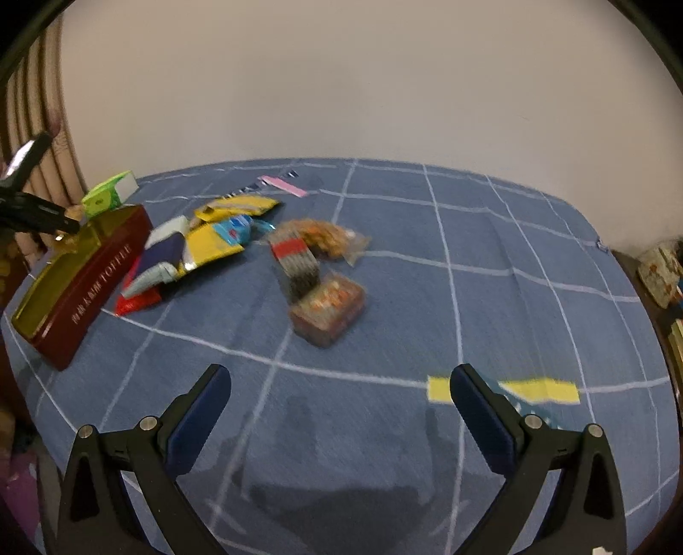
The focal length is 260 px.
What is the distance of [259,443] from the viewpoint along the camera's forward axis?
5.20 inches

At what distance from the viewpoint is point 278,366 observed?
0.561 feet

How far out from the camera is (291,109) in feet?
1.35

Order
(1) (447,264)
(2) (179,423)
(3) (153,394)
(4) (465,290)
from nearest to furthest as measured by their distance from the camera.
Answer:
(2) (179,423) < (3) (153,394) < (4) (465,290) < (1) (447,264)

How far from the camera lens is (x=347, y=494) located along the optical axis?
0.11 m

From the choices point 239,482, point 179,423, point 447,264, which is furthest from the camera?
point 447,264

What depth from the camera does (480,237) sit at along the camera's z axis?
272mm

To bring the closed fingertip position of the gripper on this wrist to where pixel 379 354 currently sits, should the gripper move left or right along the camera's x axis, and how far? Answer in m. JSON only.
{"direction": "right", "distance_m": 0.026}

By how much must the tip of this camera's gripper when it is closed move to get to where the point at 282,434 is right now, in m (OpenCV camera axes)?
(-0.035, 0.049, 0.008)

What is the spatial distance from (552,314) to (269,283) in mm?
268

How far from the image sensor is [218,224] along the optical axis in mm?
259

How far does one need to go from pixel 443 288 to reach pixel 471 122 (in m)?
0.36

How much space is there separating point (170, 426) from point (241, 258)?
215 mm

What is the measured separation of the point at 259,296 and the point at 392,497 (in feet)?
0.59

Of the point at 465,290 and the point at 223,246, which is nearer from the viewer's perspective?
the point at 465,290

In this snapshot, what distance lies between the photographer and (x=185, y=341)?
184 mm

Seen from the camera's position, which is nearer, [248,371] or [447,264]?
[248,371]

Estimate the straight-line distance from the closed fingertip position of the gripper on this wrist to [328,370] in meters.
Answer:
0.04

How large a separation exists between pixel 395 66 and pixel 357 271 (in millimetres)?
385

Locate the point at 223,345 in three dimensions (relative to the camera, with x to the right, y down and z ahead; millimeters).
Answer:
(-88, 41, 182)

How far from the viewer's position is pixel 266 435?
0.14 m

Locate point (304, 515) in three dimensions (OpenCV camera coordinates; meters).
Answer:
(-0.019, 0.121, 0.101)

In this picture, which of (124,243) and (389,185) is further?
(389,185)

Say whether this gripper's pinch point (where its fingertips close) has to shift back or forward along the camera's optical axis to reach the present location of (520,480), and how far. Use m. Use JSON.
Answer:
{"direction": "back", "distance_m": 0.090}

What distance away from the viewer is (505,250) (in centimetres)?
25.5

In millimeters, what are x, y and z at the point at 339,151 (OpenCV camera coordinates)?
(-1, -269, 459)

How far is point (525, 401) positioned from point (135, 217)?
1.469 ft
